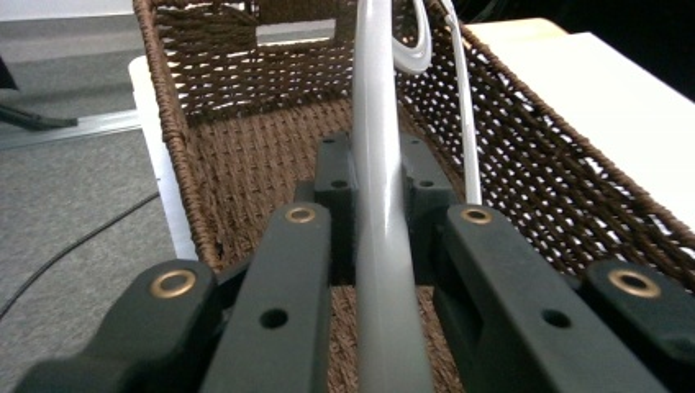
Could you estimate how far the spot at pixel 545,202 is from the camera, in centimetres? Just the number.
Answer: 28.7
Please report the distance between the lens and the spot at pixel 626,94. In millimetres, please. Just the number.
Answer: 588
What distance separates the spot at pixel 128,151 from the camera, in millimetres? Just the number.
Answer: 1110
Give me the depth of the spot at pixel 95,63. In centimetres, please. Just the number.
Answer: 133.8
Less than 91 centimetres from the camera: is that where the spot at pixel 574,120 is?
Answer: yes
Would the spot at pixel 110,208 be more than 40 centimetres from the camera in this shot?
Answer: yes
